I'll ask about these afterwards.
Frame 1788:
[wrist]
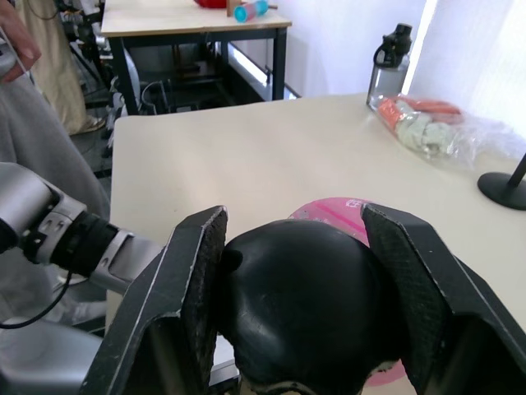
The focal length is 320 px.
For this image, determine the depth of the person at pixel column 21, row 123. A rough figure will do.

About 732 millimetres.

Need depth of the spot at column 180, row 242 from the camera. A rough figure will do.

About 71 millimetres.

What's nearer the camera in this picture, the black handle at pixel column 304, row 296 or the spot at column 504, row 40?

The black handle at pixel column 304, row 296.

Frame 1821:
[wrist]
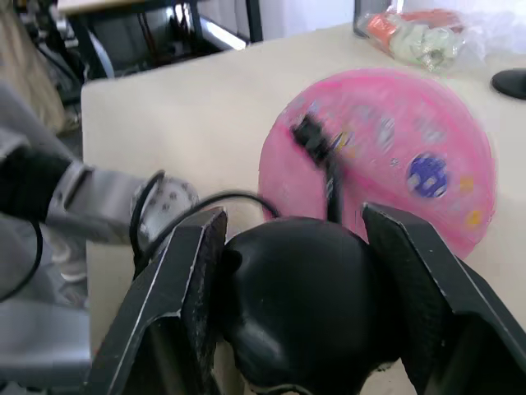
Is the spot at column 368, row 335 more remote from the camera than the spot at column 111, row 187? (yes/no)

No.

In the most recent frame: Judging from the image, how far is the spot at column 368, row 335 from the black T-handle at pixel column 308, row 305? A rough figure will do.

About 13 millimetres.

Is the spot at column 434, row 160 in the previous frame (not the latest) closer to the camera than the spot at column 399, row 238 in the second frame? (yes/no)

No.

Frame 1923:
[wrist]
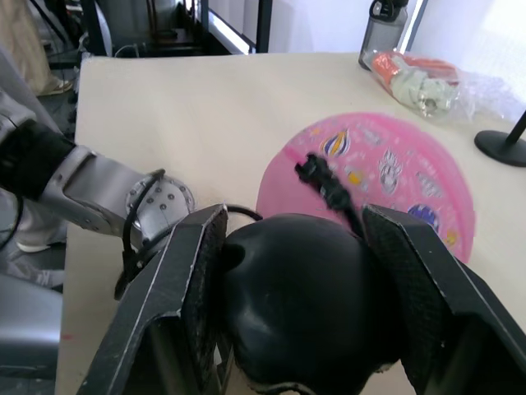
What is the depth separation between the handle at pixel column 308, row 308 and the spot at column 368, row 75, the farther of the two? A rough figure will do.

About 683 millimetres.

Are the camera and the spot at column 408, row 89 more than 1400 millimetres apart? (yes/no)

No.

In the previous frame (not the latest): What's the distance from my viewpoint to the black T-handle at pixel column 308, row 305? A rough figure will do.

About 66 millimetres.

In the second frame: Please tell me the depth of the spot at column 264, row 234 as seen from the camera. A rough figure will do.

About 81 millimetres.

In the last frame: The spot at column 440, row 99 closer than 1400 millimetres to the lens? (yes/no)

Yes.

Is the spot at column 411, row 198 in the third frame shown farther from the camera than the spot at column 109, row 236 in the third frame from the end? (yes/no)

No.

